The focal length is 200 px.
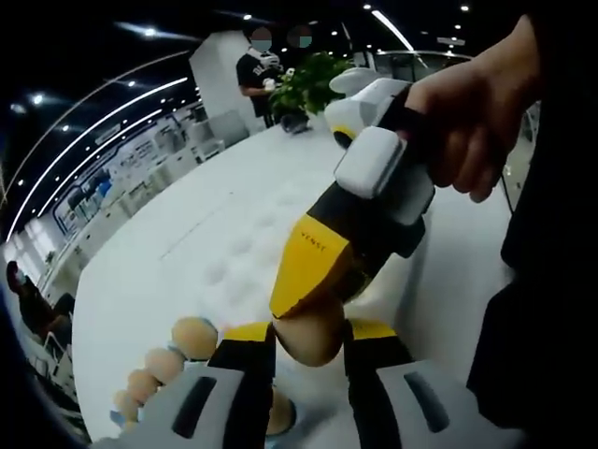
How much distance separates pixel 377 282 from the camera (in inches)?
7.60

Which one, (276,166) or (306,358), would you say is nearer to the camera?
(306,358)

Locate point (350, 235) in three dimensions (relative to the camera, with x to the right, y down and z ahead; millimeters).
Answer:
(18, 3, 79)

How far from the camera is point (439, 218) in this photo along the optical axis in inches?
9.22

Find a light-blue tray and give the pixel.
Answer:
(276, 441)

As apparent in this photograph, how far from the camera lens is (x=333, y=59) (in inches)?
21.18

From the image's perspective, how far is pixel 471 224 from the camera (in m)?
0.206

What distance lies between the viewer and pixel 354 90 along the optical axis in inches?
5.20

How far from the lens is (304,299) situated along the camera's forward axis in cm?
8.0

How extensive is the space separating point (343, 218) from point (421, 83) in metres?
0.106

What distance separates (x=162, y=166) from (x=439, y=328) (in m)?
2.996

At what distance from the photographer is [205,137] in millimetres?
2384

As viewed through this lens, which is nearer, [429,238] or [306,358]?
[306,358]

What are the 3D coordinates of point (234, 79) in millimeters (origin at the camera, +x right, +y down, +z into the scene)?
(-1132, -2356, 2336)

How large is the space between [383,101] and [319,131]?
741 millimetres

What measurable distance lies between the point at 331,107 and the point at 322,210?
0.108 metres

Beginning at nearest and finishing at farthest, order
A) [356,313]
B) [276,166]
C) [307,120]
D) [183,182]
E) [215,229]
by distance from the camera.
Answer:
[356,313] → [215,229] → [276,166] → [183,182] → [307,120]

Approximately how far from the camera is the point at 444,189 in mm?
279
